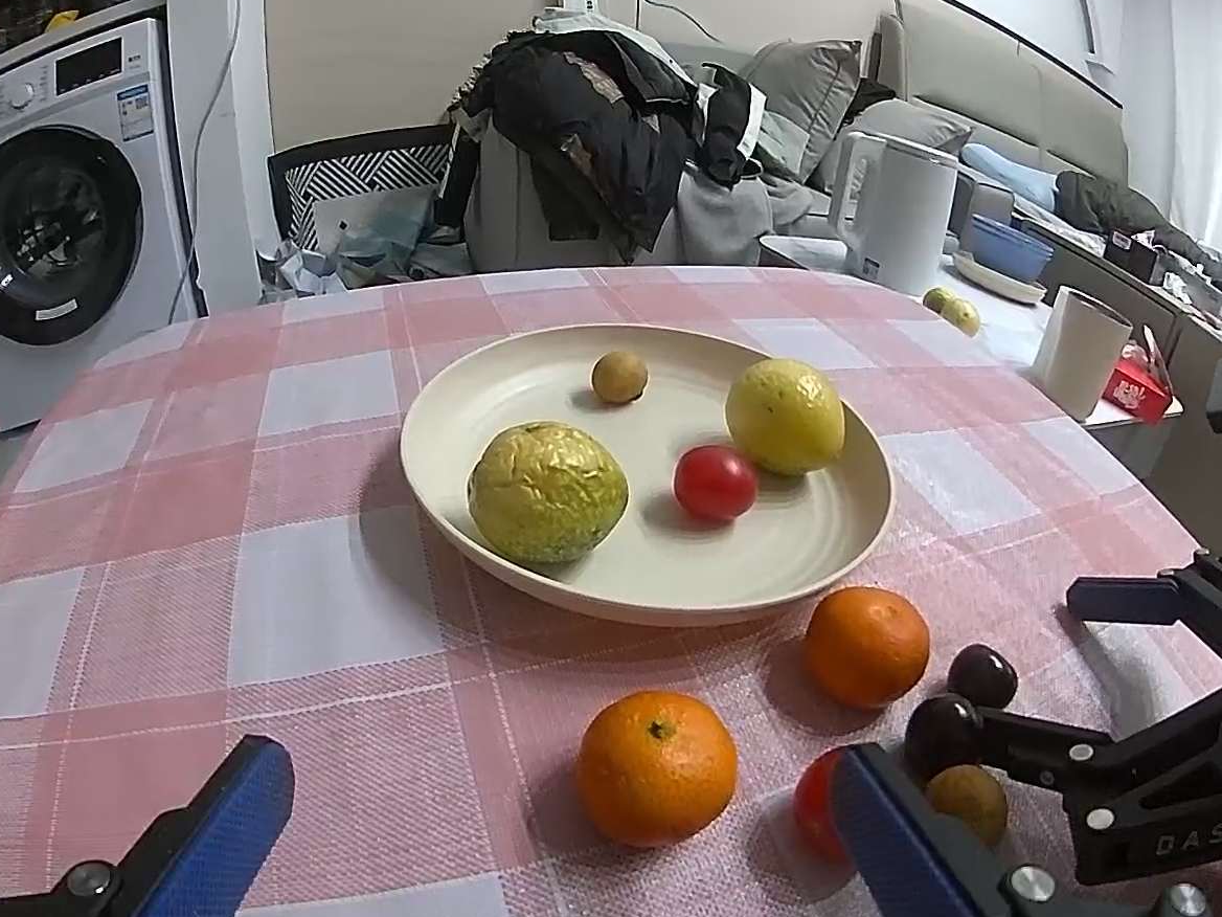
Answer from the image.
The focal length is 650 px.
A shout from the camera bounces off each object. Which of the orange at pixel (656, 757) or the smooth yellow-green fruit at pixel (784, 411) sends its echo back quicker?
the orange
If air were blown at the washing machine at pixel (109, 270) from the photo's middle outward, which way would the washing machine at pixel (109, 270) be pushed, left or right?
left
